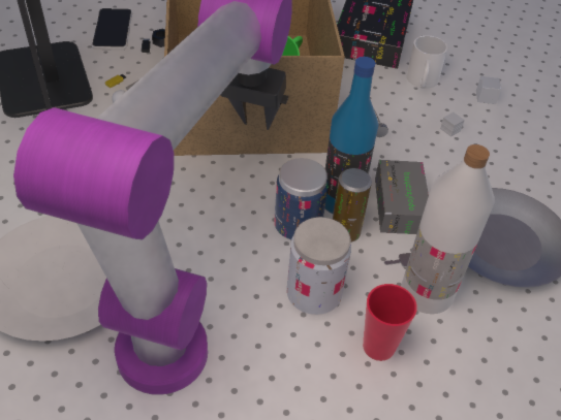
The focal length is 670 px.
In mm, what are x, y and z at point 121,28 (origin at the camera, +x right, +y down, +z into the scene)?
(-355, -407, 1535)

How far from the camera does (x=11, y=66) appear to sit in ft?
4.653

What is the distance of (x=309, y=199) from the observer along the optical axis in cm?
107.4

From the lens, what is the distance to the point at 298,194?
3.502 ft

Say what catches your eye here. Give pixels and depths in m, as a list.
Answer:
- plate (40, 282): 1.067 m
- box (374, 26): 1.513 m
- can (352, 200): 1.073 m

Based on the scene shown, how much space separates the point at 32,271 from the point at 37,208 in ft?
1.626

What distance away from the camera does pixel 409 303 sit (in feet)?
3.130

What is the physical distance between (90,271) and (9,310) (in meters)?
0.129

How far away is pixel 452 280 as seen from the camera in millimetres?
1000

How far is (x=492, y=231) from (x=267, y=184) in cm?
41.4

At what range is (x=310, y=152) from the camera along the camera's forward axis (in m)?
1.302

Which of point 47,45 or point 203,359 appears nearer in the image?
point 203,359

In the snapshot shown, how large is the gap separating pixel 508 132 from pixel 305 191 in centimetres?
55.1

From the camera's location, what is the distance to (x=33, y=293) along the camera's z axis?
3.452 feet

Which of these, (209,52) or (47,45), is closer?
(209,52)

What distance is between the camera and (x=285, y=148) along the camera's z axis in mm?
1288

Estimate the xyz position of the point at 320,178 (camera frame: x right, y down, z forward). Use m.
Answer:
(0.065, -0.051, 1.082)

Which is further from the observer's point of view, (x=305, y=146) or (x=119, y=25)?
(x=119, y=25)
